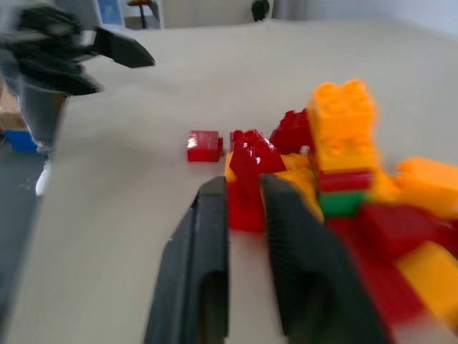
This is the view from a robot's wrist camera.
Based on the photo, the length of the green block is estimated at 2.4 cm.
